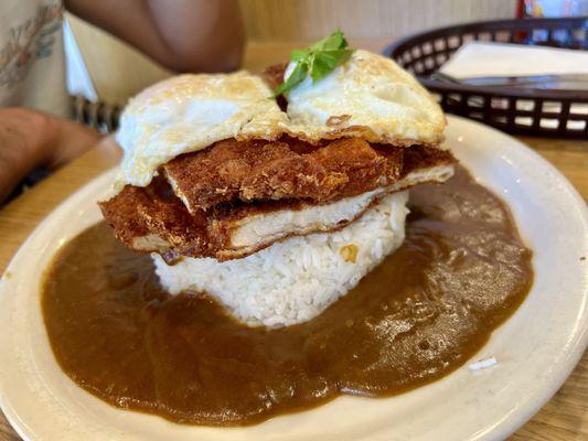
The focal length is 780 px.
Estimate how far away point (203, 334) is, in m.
0.362
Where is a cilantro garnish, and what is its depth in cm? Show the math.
Location: (317, 61)
Endpoints: (274, 94), (345, 40)
Span in the image = sqrt((345 - 274)^2 + (94 - 40)^2) = 89 px
Actual span ≈ 4.4 cm
Depth = focal length * actual span / span in the image = 780 * 4.4 / 89 = 38.6 cm
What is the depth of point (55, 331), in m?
0.371
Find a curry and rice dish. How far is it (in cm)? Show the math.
Location: (284, 249)
Endpoints: (45, 305), (495, 196)
Span in the image = sqrt((495 - 45)^2 + (305 - 196)^2) = 463 px
Actual span ≈ 21.4 cm
Depth = focal length * actual span / span in the image = 780 * 21.4 / 463 = 36.1 cm
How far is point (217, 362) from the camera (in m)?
0.344
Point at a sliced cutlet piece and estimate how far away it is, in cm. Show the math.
Location: (255, 216)
Endpoints: (119, 236), (450, 173)
Span in the image = sqrt((450 - 119)^2 + (236 - 173)^2) = 337 px
Actual span ≈ 15.1 cm
Depth = focal length * actual span / span in the image = 780 * 15.1 / 337 = 34.9 cm
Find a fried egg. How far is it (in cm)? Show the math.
Location: (193, 120)
Endpoints: (120, 144), (270, 92)
Span in the image = sqrt((270 - 120)^2 + (144 - 92)^2) = 159 px
Actual span ≈ 7.7 cm
Depth = focal length * actual span / span in the image = 780 * 7.7 / 159 = 37.8 cm
